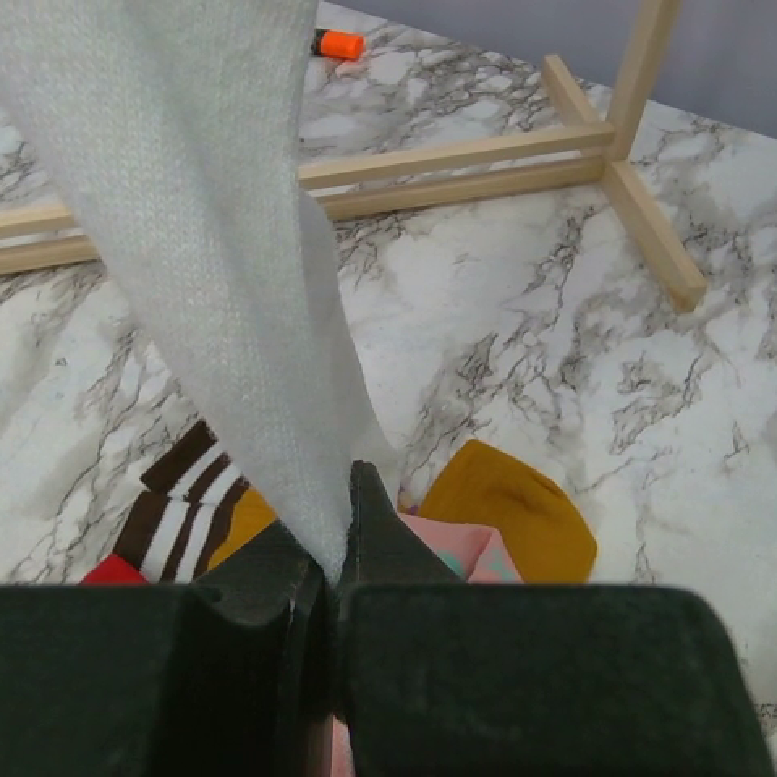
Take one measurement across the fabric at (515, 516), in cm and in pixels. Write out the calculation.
Actual size ~ 8.2 cm
Opposite edges: (442, 471), (592, 564)
Size in the image = sqrt((592 - 442)**2 + (564 - 471)**2) = 176 px
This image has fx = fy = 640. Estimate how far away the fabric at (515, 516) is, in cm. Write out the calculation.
Depth = focal length * actual size / size in the image = 640 * 8.2 / 176 = 29.8 cm
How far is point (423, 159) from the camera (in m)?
0.417
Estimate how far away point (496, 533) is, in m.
0.274
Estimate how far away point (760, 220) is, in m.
0.439
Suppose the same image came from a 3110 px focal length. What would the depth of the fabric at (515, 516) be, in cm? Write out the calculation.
Depth = focal length * actual size / size in the image = 3110 * 8.2 / 176 = 144.9 cm
